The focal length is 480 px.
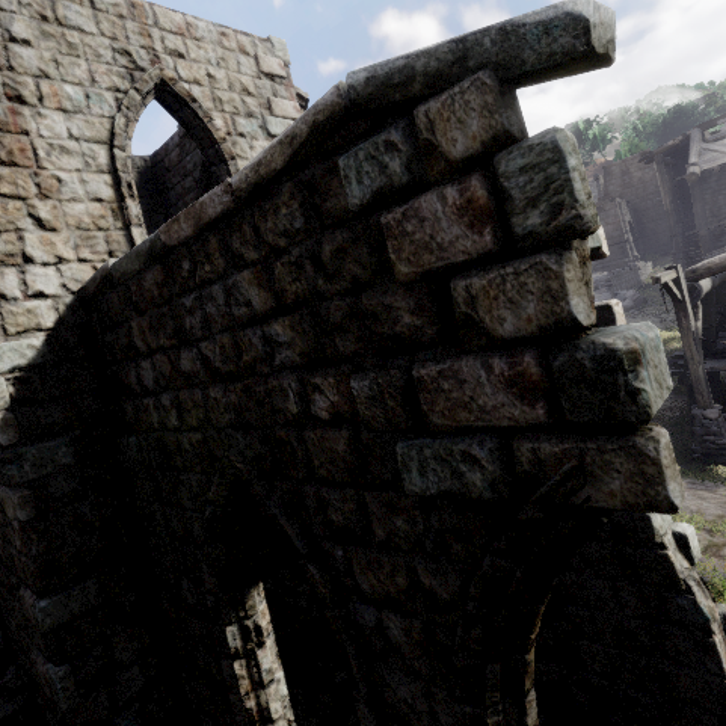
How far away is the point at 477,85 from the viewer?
6.90ft

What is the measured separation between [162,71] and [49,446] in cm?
572

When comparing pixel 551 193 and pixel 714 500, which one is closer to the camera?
pixel 551 193

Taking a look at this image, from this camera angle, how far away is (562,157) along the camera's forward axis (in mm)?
1976

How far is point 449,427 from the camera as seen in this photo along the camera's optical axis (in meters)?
2.65

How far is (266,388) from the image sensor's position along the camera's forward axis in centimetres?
375

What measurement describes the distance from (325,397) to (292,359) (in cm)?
39

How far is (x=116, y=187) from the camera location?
21.1 feet

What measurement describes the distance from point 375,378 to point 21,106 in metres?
6.15

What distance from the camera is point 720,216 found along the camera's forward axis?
2437 centimetres

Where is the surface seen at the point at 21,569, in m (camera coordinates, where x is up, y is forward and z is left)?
(-2.45, 5.88, 4.10)

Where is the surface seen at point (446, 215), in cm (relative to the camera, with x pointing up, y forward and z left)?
(74, 236, -41)

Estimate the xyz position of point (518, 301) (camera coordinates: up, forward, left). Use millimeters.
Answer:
(292, 2232, -709)

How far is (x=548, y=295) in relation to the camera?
214 centimetres

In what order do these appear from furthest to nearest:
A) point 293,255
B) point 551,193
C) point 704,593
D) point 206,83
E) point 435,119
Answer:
point 206,83, point 704,593, point 293,255, point 435,119, point 551,193

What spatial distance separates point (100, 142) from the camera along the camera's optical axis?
630 cm

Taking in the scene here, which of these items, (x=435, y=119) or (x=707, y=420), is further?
(x=707, y=420)

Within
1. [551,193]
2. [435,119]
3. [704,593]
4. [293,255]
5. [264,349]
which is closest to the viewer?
[551,193]

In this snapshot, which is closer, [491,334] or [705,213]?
[491,334]

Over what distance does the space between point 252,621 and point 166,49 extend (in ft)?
26.7

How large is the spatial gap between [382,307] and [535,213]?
1013 millimetres

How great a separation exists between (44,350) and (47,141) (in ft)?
8.99

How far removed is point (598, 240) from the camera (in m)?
3.53
